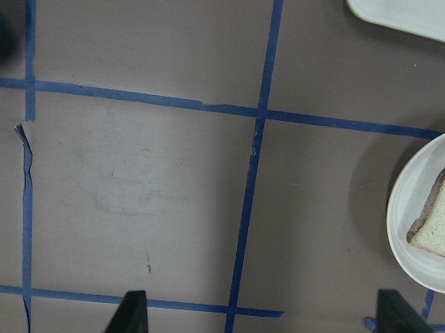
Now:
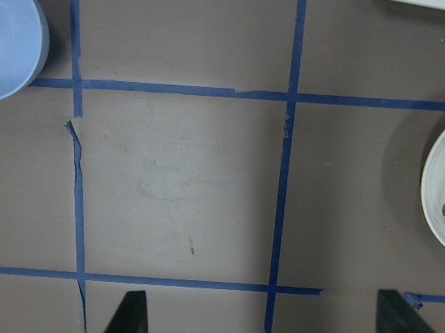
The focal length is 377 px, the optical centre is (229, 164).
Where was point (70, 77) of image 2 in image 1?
[22, 77]
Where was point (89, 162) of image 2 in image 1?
[40, 170]
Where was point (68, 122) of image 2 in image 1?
[19, 125]
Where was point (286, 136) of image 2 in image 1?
[254, 153]
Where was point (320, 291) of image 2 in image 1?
[281, 313]
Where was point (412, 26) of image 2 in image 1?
[387, 49]
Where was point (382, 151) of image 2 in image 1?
[350, 174]
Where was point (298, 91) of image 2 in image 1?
[268, 108]
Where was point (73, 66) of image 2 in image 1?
[26, 65]
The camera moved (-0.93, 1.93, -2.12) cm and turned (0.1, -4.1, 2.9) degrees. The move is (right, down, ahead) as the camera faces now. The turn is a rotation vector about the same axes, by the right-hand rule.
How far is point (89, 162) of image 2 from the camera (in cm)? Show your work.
Same point in image 1: (40, 170)
Lens distortion: small
Without the rotation = (40, 170) rotated by (-0.1, 4.1, -2.9) degrees = (73, 179)
Shift in y = 179 - 162 = 17 px
Pixels from centre = 179 - 164 = 15 px
Depth = (focal length × move down - pixels from centre × move ahead) / shift = (377 × 1.93 - 15 × (-2.12)) / 17 = (727.61 - (-31.8)) / 17 = 759.41 / 17 = 44.7 cm
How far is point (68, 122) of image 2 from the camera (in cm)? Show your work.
Same point in image 1: (19, 125)
Lens distortion: small
Without the rotation = (19, 125) rotated by (-0.1, 4.1, -2.9) degrees = (51, 137)
Shift in x = 51 - 68 = -17 px
Pixels from centre = 51 - 229 = -178 px
Depth = (focal length × move right - pixels from centre × move ahead) / shift = (377 × (-0.93) - (-178) × (-2.12)) / (-17) = (-350.61 - 377.36) / (-17) = -727.97 / (-17) = 42.8 cm
